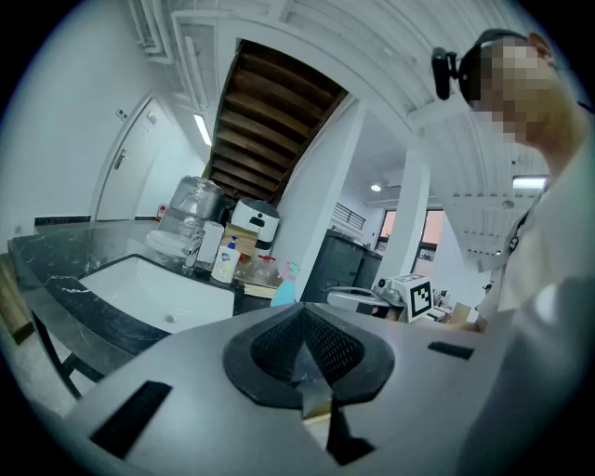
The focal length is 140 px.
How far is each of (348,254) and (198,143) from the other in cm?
455.9

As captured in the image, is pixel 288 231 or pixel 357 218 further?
pixel 357 218

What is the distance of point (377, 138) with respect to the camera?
3.748 meters

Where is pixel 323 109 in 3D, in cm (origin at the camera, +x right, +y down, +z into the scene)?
(28.2, -152.0, 132.9)

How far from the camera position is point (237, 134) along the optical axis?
162.9 centimetres

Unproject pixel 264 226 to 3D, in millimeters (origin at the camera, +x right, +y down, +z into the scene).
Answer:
(-390, -104, 1495)

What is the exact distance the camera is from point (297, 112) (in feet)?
4.522

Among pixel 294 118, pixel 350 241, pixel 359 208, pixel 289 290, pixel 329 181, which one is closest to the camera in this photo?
pixel 289 290

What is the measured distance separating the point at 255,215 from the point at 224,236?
0.410 metres

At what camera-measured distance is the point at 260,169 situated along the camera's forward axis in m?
2.052

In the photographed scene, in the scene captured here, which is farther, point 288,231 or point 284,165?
point 284,165

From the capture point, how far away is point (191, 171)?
10.808 feet

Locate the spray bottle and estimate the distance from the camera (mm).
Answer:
(285, 284), 493 mm

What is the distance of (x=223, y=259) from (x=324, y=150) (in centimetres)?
152.0

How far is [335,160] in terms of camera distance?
3.583 feet

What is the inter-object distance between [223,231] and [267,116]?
1470 mm

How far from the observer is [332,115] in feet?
5.183

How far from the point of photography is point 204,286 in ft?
1.450
